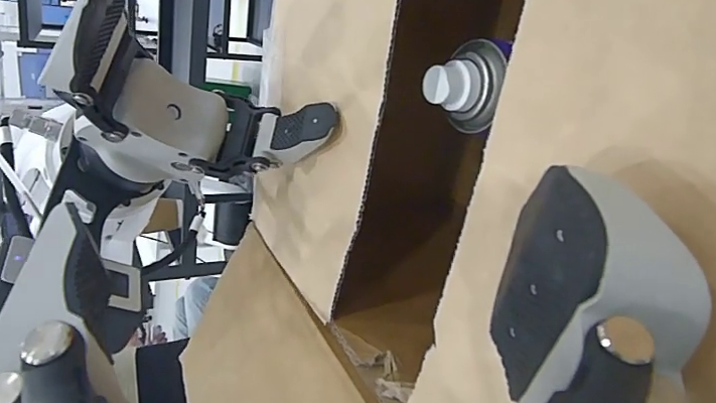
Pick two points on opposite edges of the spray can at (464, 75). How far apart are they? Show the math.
True size ≈ 3.8 cm
Opposite edges: (452, 124), (473, 40)
Size in the image = √((473 − 452)² + (124 − 40)²) = 87 px
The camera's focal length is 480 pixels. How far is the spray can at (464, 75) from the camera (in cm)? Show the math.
Depth = focal length × true size ÷ size in the image = 480 × 3.8 ÷ 87 = 21.0 cm
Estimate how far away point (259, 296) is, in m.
0.291
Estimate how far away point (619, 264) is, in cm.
7.5
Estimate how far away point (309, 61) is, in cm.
26.5
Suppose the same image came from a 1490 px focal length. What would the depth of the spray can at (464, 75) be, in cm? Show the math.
Depth = focal length × true size ÷ size in the image = 1490 × 3.8 ÷ 87 = 65.1 cm
